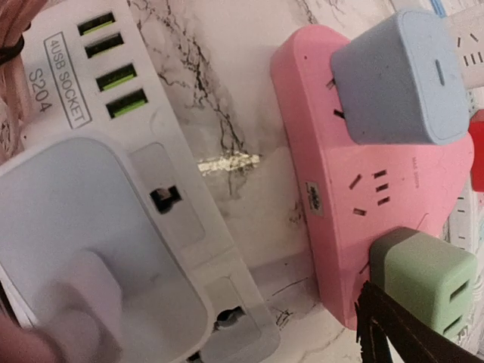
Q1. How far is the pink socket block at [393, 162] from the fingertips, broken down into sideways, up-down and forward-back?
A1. 71 millimetres right, 49 millimetres up and 36 millimetres forward

